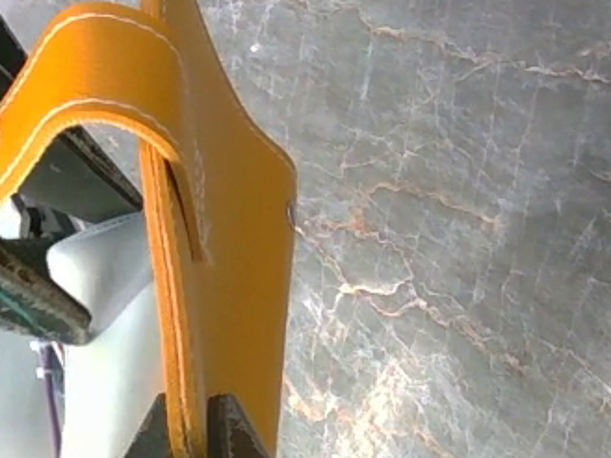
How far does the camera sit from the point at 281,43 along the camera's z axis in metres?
0.361

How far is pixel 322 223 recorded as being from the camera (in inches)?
13.37

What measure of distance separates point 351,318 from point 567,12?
13.8 centimetres

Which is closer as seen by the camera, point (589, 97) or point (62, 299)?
point (62, 299)

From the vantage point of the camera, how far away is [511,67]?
261 millimetres

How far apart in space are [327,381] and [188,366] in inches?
9.27

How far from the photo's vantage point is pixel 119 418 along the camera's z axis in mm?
165

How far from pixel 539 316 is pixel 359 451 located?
106 millimetres

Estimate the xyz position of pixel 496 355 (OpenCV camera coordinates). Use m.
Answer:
(0.061, 0.042, 0.268)

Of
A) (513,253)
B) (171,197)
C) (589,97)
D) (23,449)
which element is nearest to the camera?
(171,197)

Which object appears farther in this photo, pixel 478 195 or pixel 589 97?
pixel 478 195

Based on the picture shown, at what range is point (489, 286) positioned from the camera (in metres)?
0.269

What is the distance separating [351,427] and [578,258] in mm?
126

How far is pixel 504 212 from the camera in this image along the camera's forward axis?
0.868ft

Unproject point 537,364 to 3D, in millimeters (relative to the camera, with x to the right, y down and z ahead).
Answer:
(71, 43, 255)

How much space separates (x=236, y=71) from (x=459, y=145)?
146 millimetres

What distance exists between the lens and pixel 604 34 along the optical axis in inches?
9.31

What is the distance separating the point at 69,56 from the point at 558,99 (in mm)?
173

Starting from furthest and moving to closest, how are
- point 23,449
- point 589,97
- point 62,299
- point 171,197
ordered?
1. point 23,449
2. point 589,97
3. point 62,299
4. point 171,197

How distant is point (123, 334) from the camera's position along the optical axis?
179 mm

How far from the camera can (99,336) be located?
18.5cm

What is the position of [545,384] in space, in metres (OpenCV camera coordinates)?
(0.073, 0.049, 0.253)

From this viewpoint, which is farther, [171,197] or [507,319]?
[507,319]
